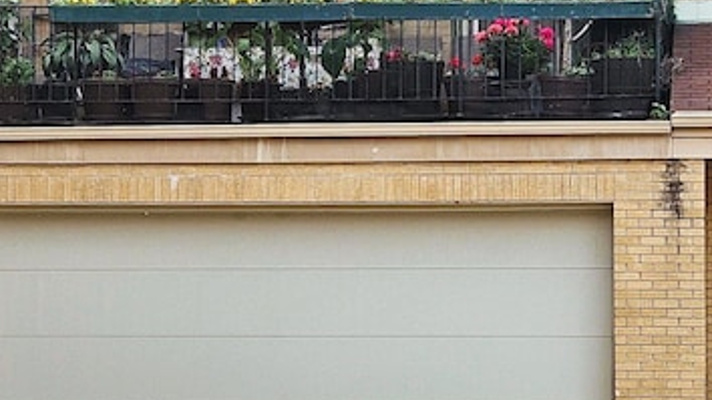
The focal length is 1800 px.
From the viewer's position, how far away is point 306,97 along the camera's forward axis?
47.3 feet

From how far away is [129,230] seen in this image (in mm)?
14805

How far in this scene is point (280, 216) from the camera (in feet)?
48.1

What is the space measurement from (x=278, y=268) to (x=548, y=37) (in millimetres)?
2859

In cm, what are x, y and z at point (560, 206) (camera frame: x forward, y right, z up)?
(1416, 161, -5)

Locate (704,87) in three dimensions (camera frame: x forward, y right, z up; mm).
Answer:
(14115, 2758, 890)

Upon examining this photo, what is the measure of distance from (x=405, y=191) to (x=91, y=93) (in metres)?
2.65

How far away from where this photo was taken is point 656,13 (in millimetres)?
13909

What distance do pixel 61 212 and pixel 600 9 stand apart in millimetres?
4671

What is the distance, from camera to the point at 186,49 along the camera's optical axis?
14.6 meters

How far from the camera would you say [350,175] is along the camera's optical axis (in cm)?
1427

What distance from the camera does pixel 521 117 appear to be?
14053mm

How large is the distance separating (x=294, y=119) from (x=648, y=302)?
3152mm

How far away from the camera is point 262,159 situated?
1432 cm

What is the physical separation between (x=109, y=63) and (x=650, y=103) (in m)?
4.36

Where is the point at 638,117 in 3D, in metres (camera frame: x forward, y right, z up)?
(13.92, 2.20, 0.64)

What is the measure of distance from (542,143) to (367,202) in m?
1.46

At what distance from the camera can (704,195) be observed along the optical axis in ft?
46.2
